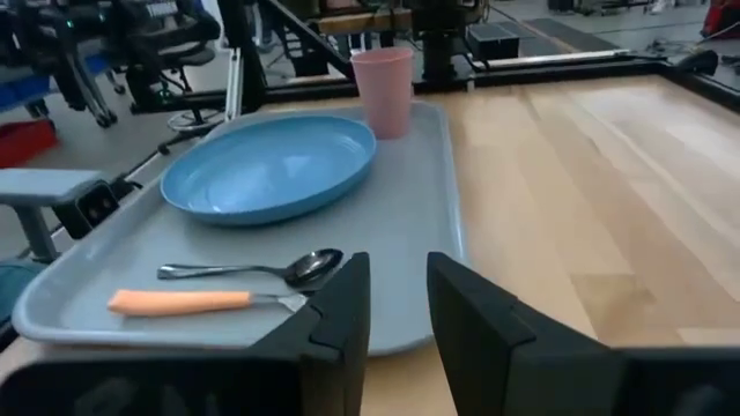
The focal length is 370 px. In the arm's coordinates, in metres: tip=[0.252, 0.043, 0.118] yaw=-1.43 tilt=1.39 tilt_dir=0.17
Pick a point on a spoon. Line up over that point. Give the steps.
Spoon: at (312, 266)
Spot straight below the gripper: below the picture
Error right in the picture ~ -0.070 m
Error up in the picture ~ 0.143 m
Picture right, in the arm's axes = (cos(yaw), sin(yaw)) = (cos(-1.43), sin(-1.43)) = (0.140, -0.990)
Picture up, in the arm's axes = (-sin(yaw), cos(yaw)) = (0.990, 0.140)
Move = error right * picture right + error up * picture up = -0.070 * (0.140, -0.990) + 0.143 * (0.990, 0.140) = (0.132, 0.089) m
New position = tip + move = (0.252, 0.043) + (0.132, 0.089) = (0.384, 0.132) m
Distance to move = sqrt(0.132**2 + 0.089**2) = 0.159 m
Lined up before the move (within 0.02 m)? 0.159 >= 0.02, so no
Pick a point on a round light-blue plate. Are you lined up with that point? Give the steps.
Round light-blue plate: at (271, 171)
Spot straight below the gripper: below the picture
Error right in the picture ~ -0.153 m
Error up in the picture ~ 0.347 m
Picture right, in the arm's axes = (cos(yaw), sin(yaw)) = (cos(-1.43), sin(-1.43)) = (0.140, -0.990)
Picture up, in the arm's axes = (-sin(yaw), cos(yaw)) = (0.990, 0.140)
Move = error right * picture right + error up * picture up = -0.153 * (0.140, -0.990) + 0.347 * (0.990, 0.140) = (0.322, 0.200) m
New position = tip + move = (0.252, 0.043) + (0.322, 0.200) = (0.574, 0.243) m
Distance to move = sqrt(0.322**2 + 0.200**2) = 0.379 m
Lined up (within 0.02 m)? 0.379 >= 0.02, so no
